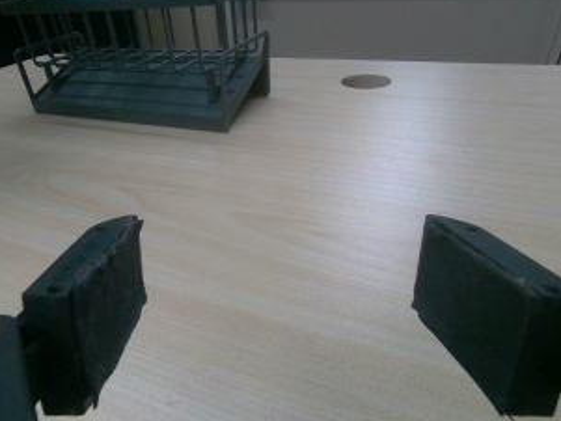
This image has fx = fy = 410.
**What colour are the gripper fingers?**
The gripper fingers are black.

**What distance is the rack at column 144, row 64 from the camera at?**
0.385 m

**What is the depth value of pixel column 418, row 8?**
1.470 m

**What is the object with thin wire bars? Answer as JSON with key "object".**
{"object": "rack"}

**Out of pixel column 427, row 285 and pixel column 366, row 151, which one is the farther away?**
pixel column 366, row 151

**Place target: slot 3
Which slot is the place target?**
Slot 3

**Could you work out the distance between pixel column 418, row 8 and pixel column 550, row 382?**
1.639 m

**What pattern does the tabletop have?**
The tabletop has a light wood-grain pattern.

